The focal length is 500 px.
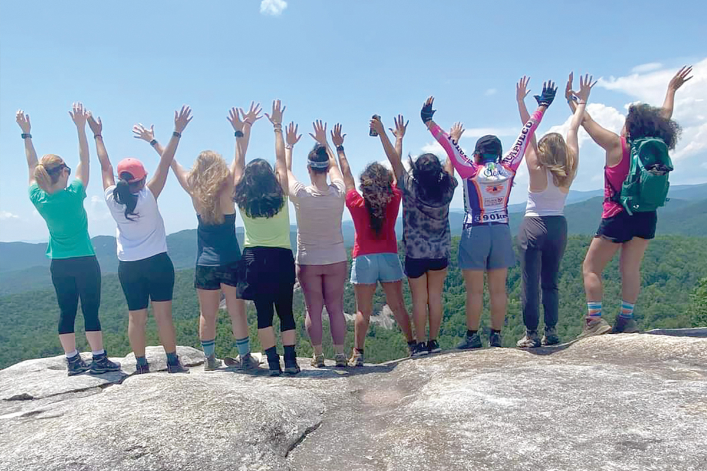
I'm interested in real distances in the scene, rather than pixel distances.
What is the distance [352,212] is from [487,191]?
6.17 ft

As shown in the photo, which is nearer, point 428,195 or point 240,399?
point 240,399

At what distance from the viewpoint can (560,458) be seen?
361 centimetres

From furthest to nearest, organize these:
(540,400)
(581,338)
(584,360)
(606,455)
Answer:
(581,338), (584,360), (540,400), (606,455)

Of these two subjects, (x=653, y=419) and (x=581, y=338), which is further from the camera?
(x=581, y=338)

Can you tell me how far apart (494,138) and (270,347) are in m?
4.17

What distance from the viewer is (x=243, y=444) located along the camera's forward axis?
4.09 metres

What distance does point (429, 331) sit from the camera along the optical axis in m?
7.32

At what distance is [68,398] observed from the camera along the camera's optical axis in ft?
22.1

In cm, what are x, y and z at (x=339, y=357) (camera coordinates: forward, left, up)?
(732, 21, -177)

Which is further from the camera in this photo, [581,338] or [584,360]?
[581,338]

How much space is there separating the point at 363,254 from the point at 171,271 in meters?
2.70

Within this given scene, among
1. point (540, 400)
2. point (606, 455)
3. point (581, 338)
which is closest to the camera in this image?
point (606, 455)

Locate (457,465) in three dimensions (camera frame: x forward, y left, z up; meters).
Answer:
(3.67, -0.76, -1.68)

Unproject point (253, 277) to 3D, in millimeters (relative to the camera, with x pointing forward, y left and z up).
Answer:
(6582, 1308, -544)

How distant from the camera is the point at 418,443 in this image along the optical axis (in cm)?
406

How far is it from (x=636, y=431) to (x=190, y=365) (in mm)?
7532

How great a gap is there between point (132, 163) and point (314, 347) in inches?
143

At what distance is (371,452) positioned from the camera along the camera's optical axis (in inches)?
164

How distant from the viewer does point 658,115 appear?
22.6 ft

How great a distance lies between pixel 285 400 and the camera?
5.29 meters

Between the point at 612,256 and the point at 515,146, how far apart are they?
2.31 metres

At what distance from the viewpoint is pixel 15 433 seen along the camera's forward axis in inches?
208
